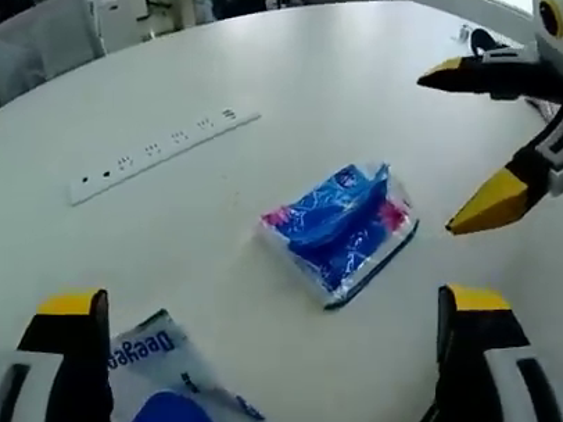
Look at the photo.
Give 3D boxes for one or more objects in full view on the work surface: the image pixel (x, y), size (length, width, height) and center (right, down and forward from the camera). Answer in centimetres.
1. blue white plastic package: [340, 233]; [16.4, 10.4, 3.8]; [6.8, 0.5, 26.9] cm

